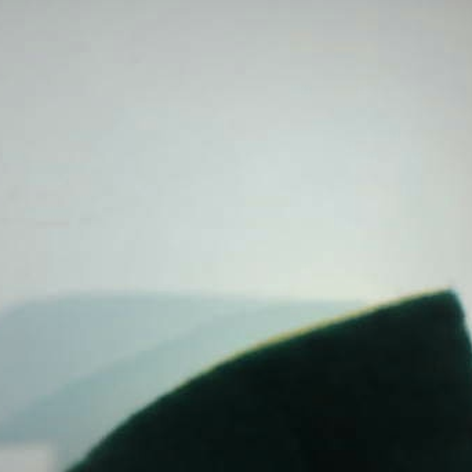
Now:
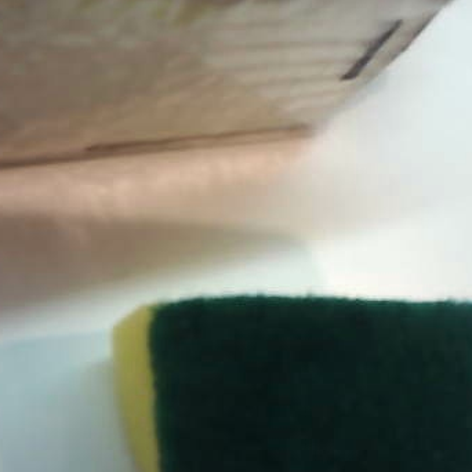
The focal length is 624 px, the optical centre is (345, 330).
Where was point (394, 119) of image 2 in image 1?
out of view
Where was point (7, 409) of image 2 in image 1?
out of view
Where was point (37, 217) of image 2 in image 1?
out of view
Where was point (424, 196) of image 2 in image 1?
out of view
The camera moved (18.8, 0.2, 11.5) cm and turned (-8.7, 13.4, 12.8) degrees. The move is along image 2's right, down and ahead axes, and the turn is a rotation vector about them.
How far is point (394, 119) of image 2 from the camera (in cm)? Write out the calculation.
Match in image 1: out of view, so can't triangulate
Depth ≈ 15.5 cm
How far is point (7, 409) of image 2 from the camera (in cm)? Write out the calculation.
Match in image 1: out of view, so can't triangulate
Depth ≈ 10.1 cm
